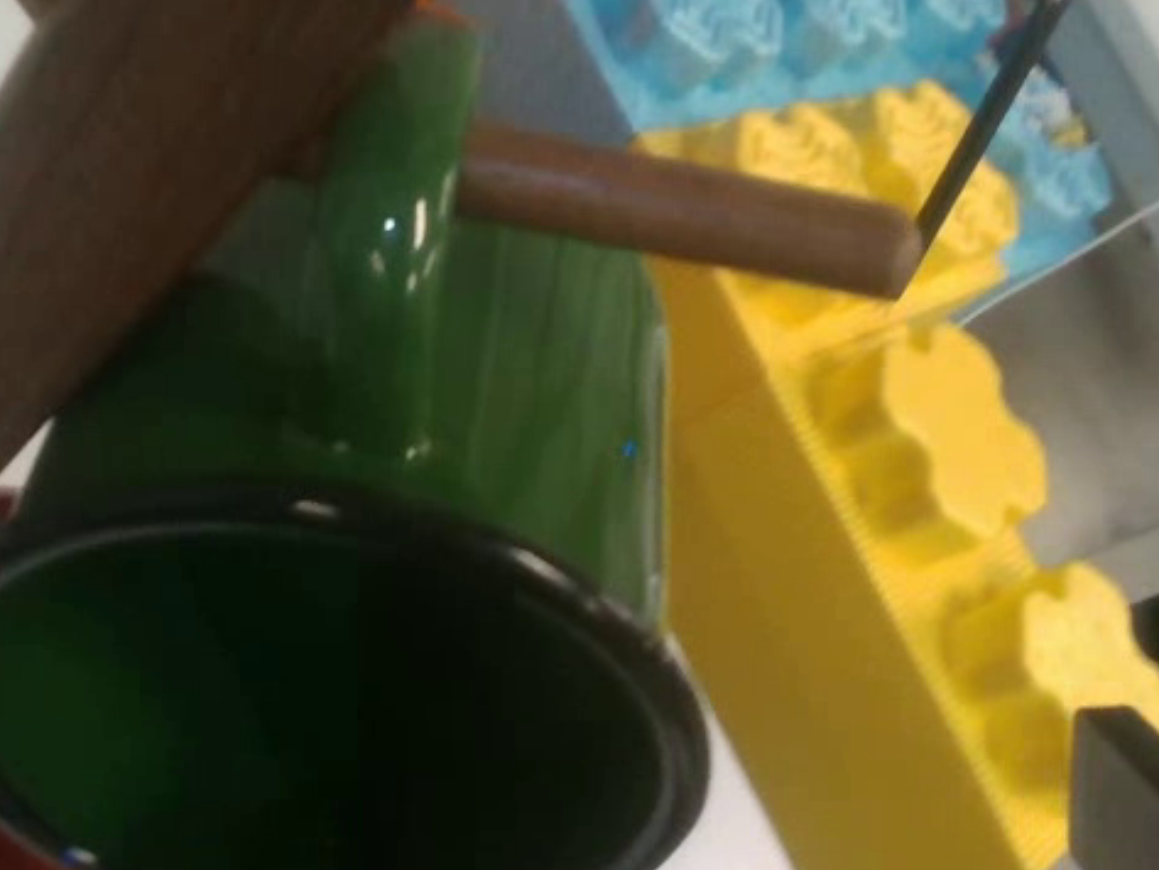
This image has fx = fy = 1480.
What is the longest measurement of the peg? Looks like 4.6 centimeters.
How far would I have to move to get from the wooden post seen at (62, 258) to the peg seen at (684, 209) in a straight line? Just about 6.5 centimeters.
